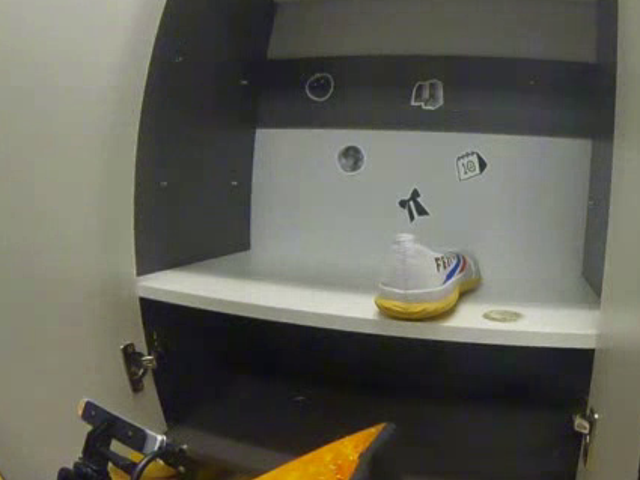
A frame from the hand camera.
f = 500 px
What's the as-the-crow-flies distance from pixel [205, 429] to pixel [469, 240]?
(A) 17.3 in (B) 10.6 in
A
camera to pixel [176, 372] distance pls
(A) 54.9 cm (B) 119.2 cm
A
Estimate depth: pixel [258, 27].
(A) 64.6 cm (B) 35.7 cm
A
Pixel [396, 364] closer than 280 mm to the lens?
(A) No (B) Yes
A
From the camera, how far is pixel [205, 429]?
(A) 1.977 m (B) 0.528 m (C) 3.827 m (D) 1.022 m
B
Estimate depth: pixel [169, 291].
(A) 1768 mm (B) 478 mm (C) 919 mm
B
